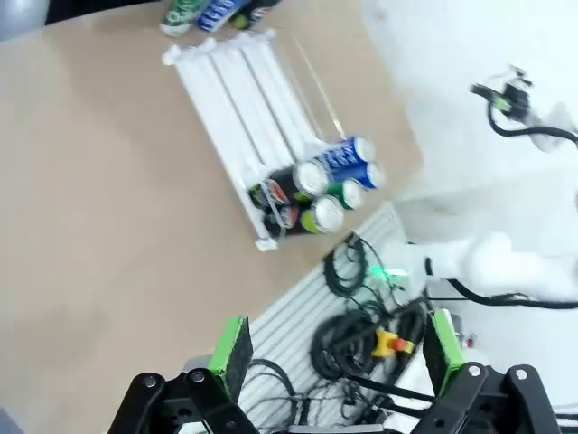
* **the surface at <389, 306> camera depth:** 100.8 cm
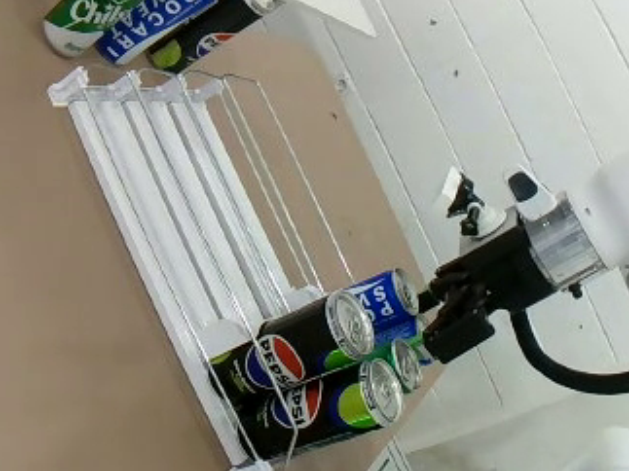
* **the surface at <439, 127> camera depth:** 210.4 cm
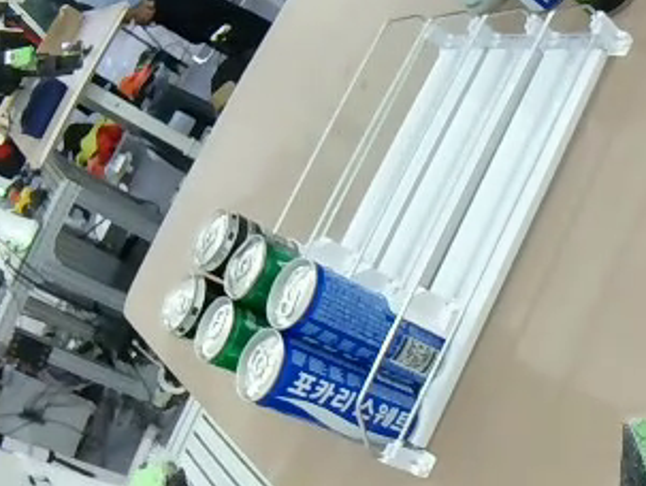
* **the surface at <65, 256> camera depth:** 292.9 cm
